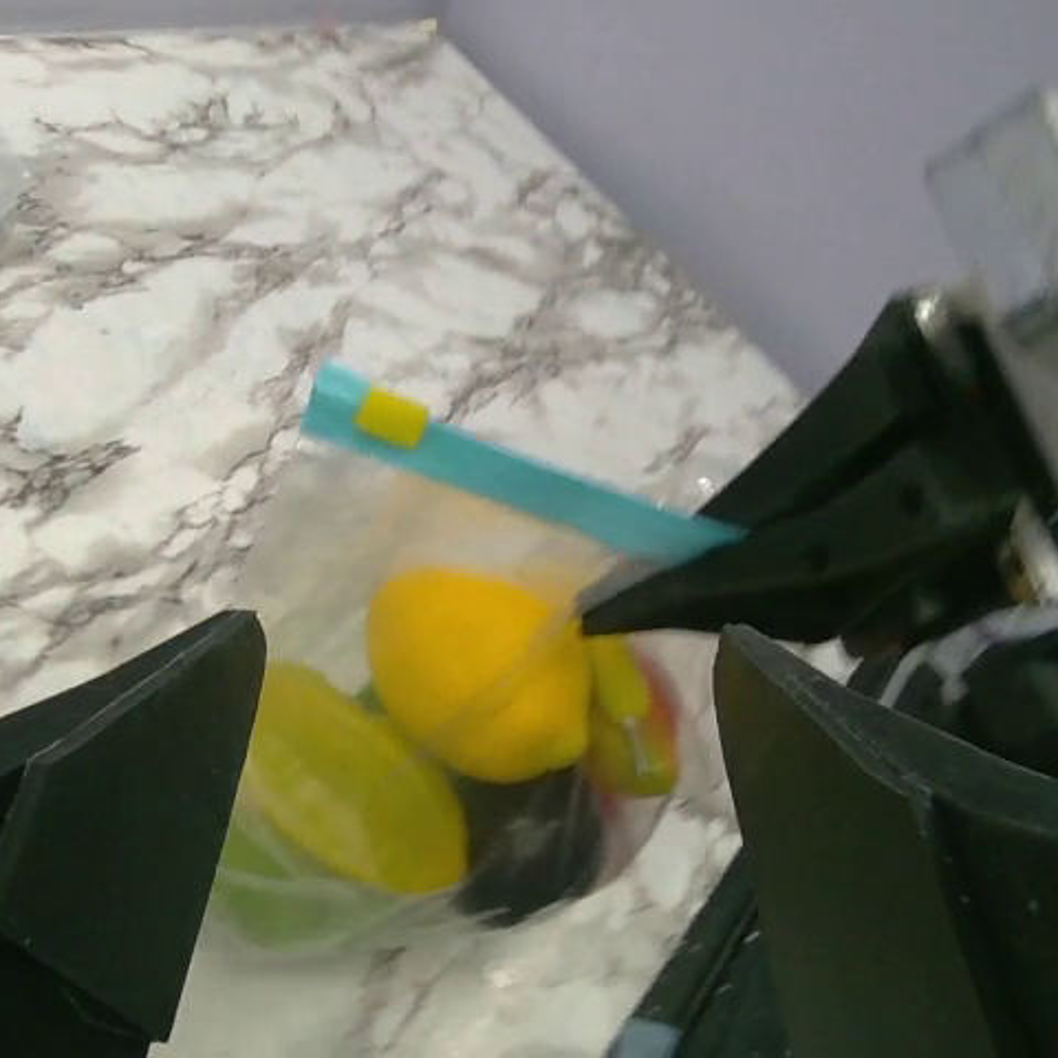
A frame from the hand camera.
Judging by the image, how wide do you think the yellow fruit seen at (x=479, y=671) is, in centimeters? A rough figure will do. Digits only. 7
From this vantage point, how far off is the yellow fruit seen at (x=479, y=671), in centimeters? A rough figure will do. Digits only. 27
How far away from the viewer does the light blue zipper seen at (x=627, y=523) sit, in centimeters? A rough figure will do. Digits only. 22
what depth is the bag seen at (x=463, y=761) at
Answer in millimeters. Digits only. 280
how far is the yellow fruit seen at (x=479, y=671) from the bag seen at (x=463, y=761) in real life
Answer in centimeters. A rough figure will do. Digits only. 3
